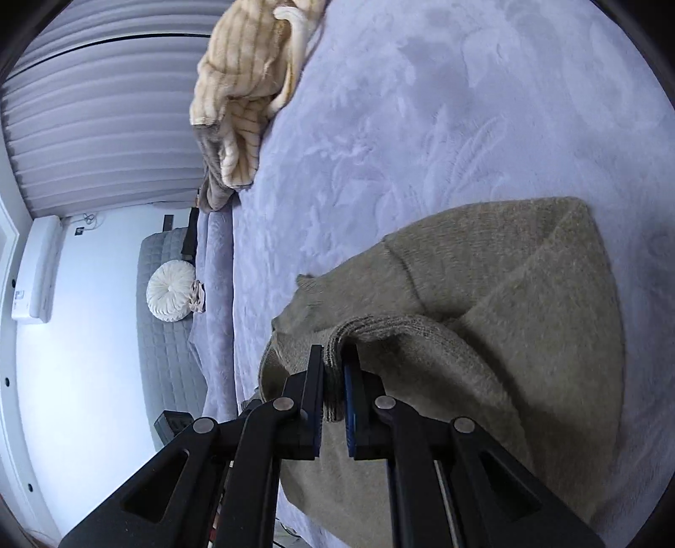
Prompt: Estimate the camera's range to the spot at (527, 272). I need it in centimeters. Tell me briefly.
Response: From the lens, the spot at (527, 272) is about 7.1 centimeters away.

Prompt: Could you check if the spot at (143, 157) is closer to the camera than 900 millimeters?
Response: no

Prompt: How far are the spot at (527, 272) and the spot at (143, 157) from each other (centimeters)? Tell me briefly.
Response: The Euclidean distance from the spot at (527, 272) to the spot at (143, 157) measures 202.2 centimeters.

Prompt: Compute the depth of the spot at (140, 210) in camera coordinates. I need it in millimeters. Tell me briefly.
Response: The spot at (140, 210) is at a depth of 1668 millimeters.

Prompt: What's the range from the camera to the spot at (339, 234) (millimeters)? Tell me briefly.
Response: Looking through the camera, the spot at (339, 234) is about 185 millimeters away.

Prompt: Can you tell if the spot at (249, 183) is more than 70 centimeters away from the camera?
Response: no

